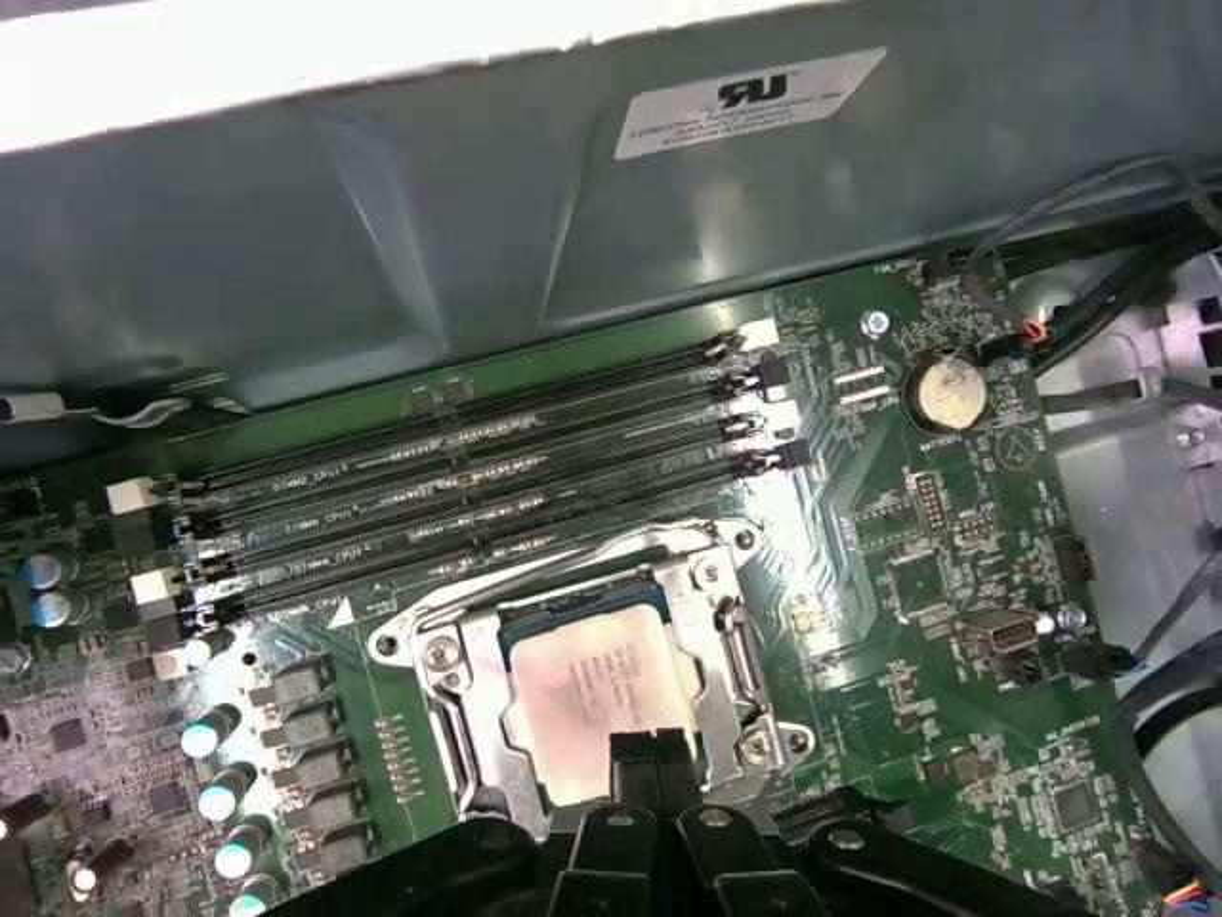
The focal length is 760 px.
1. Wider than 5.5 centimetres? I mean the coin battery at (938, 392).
No.
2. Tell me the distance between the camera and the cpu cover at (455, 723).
18.3 centimetres.
